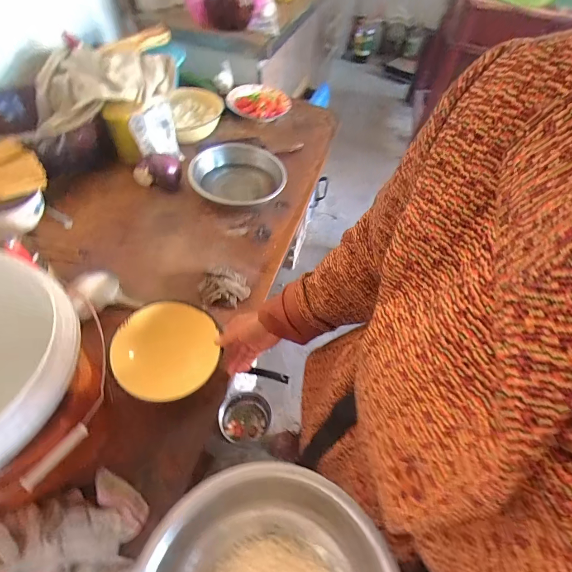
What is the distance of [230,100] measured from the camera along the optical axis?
3.629 feet

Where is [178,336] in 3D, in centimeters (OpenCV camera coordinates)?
(-18.0, 8.5, 57.6)

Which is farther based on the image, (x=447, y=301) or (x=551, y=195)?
(x=447, y=301)

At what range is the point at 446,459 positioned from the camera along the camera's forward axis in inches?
7.74

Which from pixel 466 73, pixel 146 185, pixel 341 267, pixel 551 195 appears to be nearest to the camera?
pixel 551 195

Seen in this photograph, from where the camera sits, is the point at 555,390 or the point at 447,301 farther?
the point at 447,301

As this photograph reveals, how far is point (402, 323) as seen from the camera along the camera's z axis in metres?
0.247

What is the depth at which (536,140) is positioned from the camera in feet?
0.557

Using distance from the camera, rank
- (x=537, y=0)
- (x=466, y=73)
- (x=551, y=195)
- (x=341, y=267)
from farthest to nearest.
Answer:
(x=537, y=0) → (x=341, y=267) → (x=466, y=73) → (x=551, y=195)

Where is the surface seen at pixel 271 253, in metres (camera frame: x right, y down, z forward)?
(-0.034, -0.075, 0.799)

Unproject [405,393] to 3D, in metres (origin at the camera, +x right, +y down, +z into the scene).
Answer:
(0.080, 0.071, 0.228)

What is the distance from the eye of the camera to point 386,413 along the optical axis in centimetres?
24.8

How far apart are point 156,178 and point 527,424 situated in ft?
2.897

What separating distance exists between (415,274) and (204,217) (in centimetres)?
66.2

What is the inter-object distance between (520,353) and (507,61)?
18.4 cm

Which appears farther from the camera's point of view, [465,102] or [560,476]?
[465,102]

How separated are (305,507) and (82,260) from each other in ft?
2.164

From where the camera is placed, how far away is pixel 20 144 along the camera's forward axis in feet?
2.406

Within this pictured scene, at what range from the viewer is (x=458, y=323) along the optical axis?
0.193 m

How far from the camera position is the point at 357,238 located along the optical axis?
42.8cm

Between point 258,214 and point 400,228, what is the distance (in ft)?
2.059

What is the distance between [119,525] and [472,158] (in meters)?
0.573

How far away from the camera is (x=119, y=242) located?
79.2 centimetres
